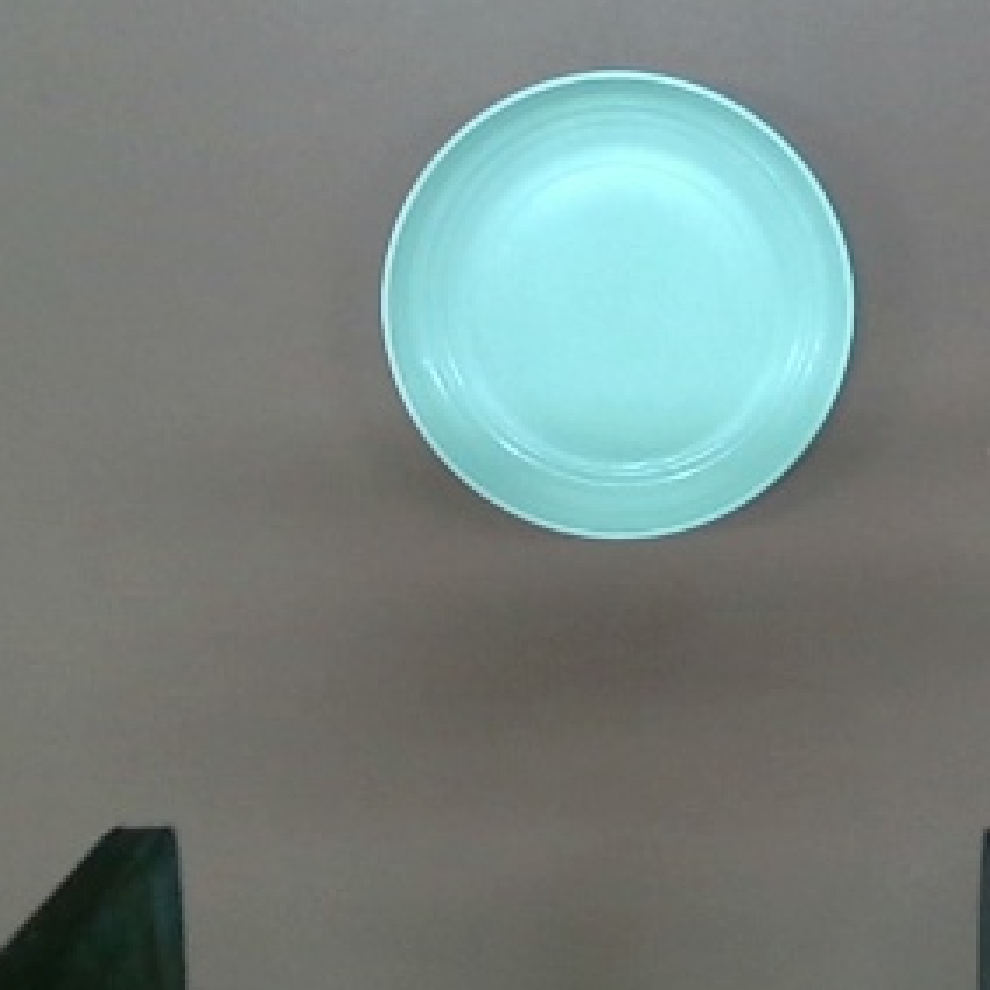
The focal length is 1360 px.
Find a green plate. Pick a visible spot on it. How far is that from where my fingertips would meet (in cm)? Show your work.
Where the fingertips would meet: at (583, 856), depth ≈ 16.4 cm
Green plate: at (613, 302), depth ≈ 58.5 cm
Forward = object depth - fingertip depth = 58.5 - 16.4 = 42.1 cm
Right of the fingertips ≈ -1.3 cm
Down from the fingertips ≈ -8.0 cm
Distance = sqrt(forward^2 + right^2 + down^2) = sqrt(42.1^2 + (-1.3)^2 + (-8.0)^2) = 42.9 cm
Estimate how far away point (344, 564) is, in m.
0.61
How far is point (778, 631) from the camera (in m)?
0.61
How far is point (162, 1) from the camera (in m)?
0.57
